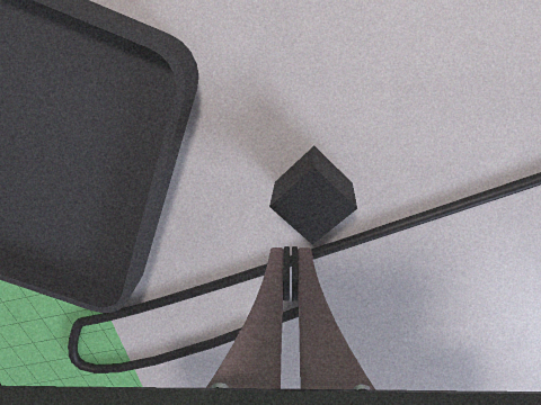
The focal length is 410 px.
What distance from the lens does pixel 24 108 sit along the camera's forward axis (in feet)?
0.658

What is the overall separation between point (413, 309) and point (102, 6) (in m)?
0.222

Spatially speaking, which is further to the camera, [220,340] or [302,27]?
[220,340]

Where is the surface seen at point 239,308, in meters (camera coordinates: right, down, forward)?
(-0.019, 0.065, 0.249)

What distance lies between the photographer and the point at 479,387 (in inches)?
10.20

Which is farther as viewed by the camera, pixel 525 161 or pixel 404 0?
pixel 525 161

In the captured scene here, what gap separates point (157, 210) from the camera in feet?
0.686

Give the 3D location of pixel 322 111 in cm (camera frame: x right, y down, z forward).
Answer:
(2.4, -4.2, 19.0)

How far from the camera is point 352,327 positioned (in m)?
0.247

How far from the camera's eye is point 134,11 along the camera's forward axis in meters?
0.178

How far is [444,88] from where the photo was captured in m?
0.179

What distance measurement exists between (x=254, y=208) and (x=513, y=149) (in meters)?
0.129

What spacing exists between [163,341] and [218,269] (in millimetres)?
71

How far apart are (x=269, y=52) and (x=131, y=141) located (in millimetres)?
80

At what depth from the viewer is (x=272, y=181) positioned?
0.208 meters

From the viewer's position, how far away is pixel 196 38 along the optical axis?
181 millimetres
